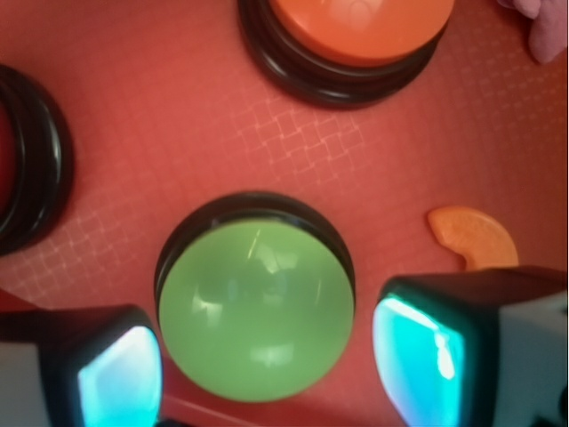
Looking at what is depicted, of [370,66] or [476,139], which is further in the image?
[476,139]

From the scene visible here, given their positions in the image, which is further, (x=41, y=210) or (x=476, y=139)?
(x=476, y=139)

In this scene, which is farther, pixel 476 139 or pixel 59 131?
pixel 476 139

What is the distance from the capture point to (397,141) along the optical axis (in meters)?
0.132

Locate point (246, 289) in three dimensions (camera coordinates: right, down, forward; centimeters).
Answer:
(-0.8, 2.5, 10.1)

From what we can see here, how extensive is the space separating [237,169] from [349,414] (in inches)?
5.44

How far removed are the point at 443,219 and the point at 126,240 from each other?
14.2cm

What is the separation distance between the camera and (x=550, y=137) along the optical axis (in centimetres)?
13.9

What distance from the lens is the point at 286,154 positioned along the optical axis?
0.129m

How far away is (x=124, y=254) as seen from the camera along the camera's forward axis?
0.130m

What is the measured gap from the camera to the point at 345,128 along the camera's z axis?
129 millimetres

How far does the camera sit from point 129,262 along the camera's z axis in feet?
0.429

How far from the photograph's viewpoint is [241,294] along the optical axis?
10.1cm

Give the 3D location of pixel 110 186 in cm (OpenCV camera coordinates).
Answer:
(-7.0, -1.4, 12.6)

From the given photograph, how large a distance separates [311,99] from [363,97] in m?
0.021

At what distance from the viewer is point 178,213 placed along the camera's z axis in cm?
12.9

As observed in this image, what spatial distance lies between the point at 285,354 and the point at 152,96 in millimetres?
117

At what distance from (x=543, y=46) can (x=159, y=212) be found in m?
0.204

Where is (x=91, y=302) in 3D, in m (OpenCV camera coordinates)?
(-0.083, 0.039, 0.132)

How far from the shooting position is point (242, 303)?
10.2 centimetres

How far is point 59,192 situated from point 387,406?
18.8 cm
